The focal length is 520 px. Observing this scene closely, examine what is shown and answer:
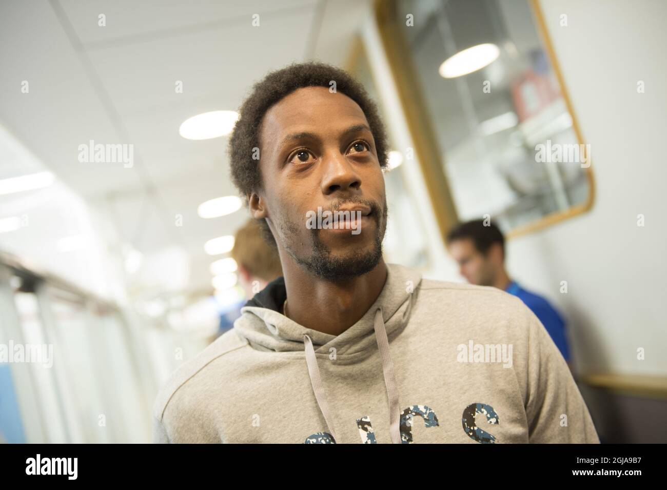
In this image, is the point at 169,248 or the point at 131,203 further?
the point at 169,248

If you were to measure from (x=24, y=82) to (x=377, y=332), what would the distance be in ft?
6.76

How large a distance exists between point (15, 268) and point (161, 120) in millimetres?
1021

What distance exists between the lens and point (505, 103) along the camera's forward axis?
2082mm

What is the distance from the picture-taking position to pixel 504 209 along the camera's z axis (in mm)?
2314

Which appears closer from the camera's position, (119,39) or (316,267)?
(316,267)

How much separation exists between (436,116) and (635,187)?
1271mm

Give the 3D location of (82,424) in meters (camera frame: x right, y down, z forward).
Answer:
(-1.45, 1.04, 3.00)

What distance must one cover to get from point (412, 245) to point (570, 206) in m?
1.34

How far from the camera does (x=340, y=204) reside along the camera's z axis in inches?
28.6

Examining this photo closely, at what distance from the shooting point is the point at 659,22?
130cm

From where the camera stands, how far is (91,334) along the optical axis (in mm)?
3893

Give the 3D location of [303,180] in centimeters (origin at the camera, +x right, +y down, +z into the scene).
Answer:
(-4, -9, 77)

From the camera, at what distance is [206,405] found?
2.51 ft

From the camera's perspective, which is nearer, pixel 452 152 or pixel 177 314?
pixel 452 152

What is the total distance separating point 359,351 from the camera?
799 millimetres

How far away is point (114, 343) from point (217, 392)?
4.14 metres

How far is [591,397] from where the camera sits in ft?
6.07

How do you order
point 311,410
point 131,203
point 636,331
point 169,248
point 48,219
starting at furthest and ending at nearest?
point 169,248 → point 131,203 → point 48,219 → point 636,331 → point 311,410

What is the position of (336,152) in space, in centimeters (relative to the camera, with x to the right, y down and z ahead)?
(0, -14, 77)

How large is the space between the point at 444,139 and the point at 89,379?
2749mm

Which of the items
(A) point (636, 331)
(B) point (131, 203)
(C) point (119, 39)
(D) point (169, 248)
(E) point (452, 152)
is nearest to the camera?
(A) point (636, 331)

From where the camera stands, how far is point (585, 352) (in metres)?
1.90
